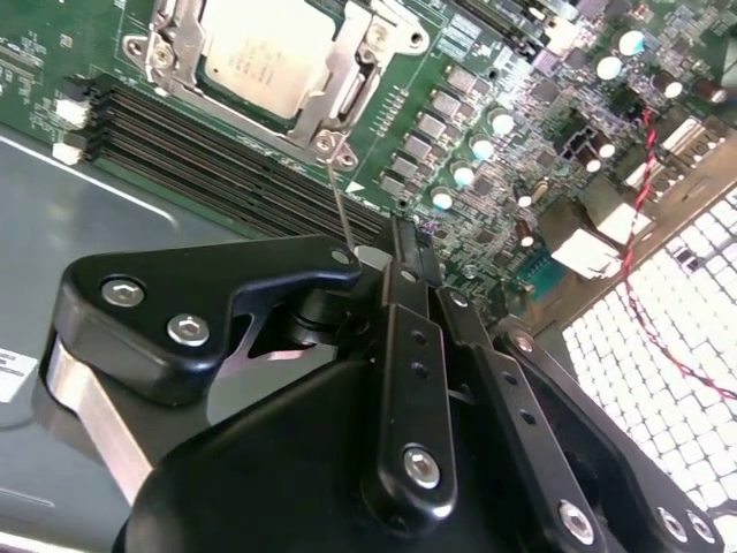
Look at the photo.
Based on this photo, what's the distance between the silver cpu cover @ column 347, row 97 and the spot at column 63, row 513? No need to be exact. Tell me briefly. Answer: It comes to 6 inches.
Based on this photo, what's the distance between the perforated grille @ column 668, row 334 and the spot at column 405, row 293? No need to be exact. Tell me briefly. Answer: It comes to 4 inches.
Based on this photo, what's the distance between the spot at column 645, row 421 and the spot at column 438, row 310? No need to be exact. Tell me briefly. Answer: It comes to 4 inches.
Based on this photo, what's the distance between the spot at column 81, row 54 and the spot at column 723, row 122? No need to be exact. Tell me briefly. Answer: It comes to 10 inches.
